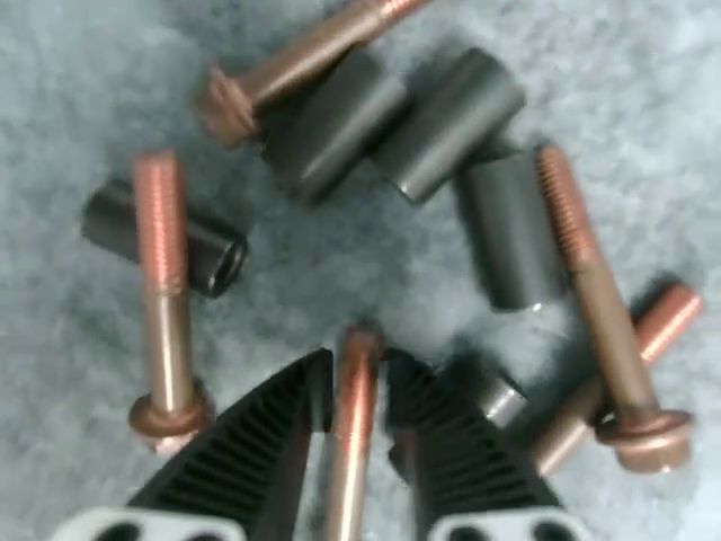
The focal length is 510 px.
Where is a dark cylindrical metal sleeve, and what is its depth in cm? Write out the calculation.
Location: (479, 96)
Edges: (391, 182), (504, 68)
Size in the image = √((504 - 391)² + (182 - 68)²) = 161 px
Real size ≈ 3.3 cm
Distance = focal length × real size / size in the image = 510 × 3.3 / 161 = 10.5 cm
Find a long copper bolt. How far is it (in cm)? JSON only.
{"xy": [231, 102], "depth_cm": 11.2}
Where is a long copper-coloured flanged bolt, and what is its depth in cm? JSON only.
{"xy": [647, 434], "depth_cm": 10.7}
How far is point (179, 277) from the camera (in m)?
0.111
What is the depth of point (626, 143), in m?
0.119
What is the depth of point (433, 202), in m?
0.123
